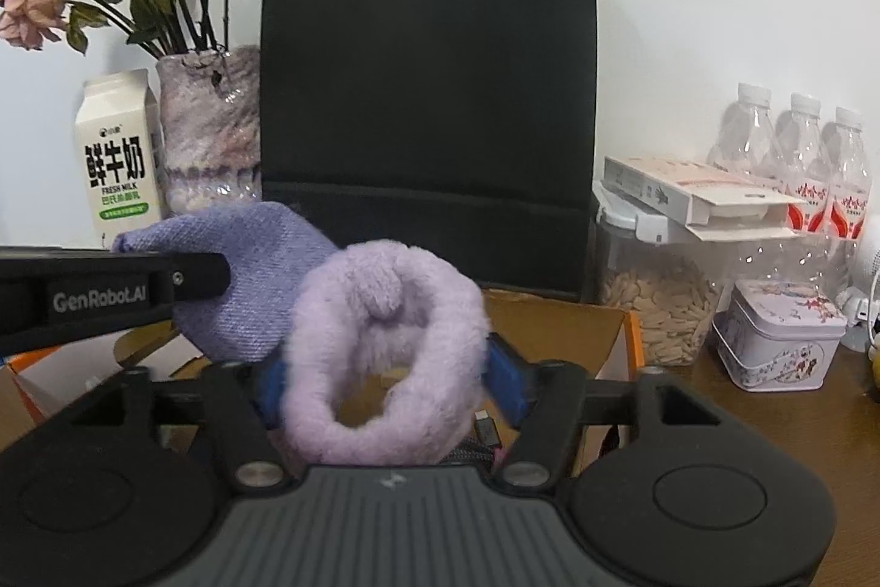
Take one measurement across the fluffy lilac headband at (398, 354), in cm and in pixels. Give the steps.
Actual size ≈ 5.3 cm
Endpoints: (285, 349), (485, 358)
Size in pixels = √((485 − 285)² + (358 − 349)²) = 200 px
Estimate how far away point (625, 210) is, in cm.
27.9
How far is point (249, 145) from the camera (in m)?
0.360
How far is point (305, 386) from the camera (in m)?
0.101
